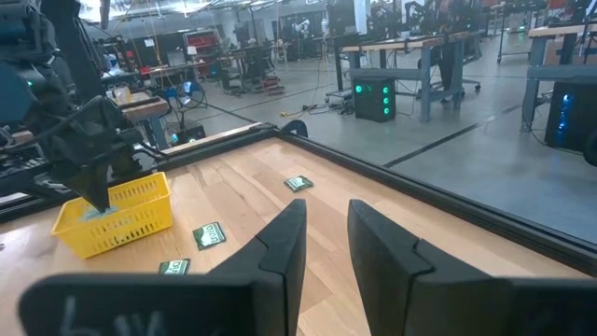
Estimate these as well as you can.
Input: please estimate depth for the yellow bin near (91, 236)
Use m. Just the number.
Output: 0.416
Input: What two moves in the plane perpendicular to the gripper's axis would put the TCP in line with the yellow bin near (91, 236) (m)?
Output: left by 0.299 and down by 0.181
